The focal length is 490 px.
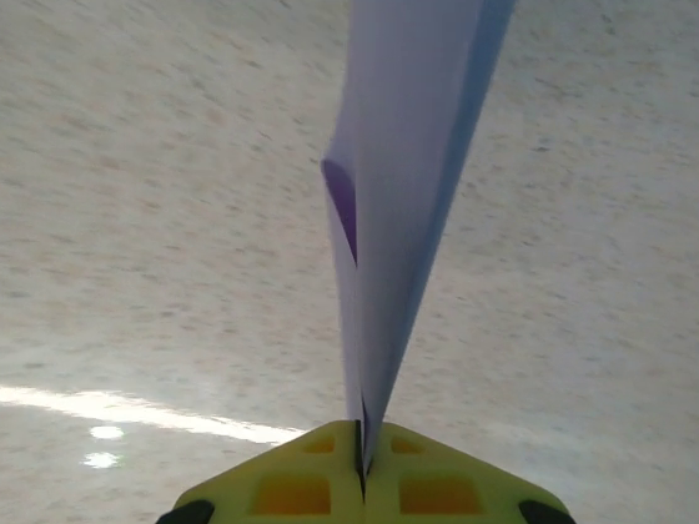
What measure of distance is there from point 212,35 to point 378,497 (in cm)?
22.6

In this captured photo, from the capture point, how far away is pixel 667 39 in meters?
0.255

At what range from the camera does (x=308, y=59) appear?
236mm

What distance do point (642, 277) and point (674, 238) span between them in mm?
29

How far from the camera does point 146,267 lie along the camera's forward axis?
24.3cm

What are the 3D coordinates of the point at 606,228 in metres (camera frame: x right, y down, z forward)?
(0.143, -0.019, 0.269)

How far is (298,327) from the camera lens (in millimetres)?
257

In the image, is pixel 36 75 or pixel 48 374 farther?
pixel 48 374

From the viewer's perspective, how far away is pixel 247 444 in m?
0.265

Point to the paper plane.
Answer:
(410, 151)

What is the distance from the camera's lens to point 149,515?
26.5cm

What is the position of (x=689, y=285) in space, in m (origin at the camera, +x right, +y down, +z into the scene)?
(0.200, 0.014, 0.281)

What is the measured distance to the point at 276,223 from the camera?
24.7 centimetres

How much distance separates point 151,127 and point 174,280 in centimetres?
7.4

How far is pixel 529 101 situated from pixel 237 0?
0.501 ft

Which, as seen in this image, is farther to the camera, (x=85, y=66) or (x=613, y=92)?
(x=613, y=92)

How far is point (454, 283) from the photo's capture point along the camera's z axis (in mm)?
264
